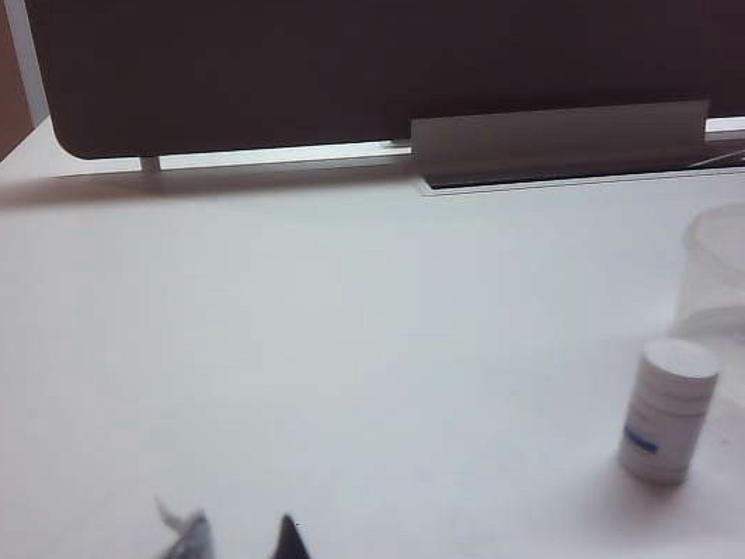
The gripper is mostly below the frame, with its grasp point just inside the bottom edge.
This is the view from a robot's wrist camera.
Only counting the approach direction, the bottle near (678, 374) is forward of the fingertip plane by sixteen centimetres.
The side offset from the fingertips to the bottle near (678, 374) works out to seventeen centimetres to the right.
